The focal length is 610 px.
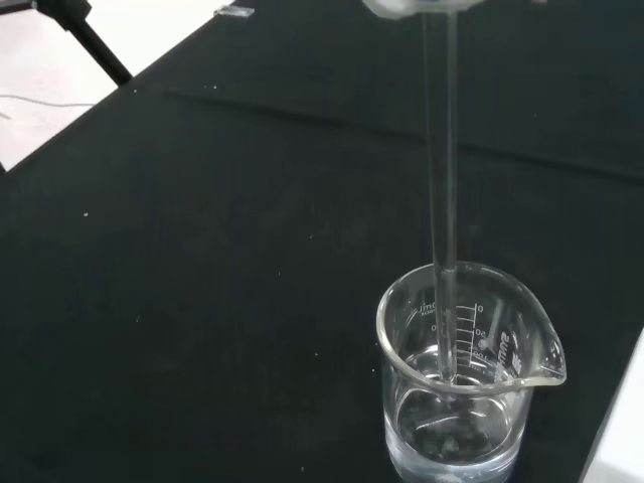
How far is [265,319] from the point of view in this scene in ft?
1.260

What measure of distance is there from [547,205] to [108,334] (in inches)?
12.15

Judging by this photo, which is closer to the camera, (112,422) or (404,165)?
(112,422)

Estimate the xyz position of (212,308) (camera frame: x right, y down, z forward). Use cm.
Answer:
(-7.2, 4.2, 39.5)

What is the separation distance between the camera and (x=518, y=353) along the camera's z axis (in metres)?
0.269

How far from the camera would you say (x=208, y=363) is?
363 mm

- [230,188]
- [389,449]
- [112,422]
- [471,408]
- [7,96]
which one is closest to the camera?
[471,408]

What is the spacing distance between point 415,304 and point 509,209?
7.53 inches

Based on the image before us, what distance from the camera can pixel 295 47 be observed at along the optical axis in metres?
0.652

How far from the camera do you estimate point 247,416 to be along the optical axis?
335mm

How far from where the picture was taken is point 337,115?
21.63 inches

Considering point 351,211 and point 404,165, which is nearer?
point 351,211

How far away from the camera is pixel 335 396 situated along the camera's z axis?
33.9cm

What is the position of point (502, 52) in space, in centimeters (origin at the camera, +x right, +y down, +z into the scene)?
(17.3, -18.5, 60.4)

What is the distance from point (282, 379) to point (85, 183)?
265 mm

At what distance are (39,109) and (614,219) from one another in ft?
6.148

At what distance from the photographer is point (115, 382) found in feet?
1.181

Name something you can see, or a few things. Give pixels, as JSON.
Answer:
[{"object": "glass rod", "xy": [442, 201]}, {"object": "beaker", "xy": [458, 377]}]
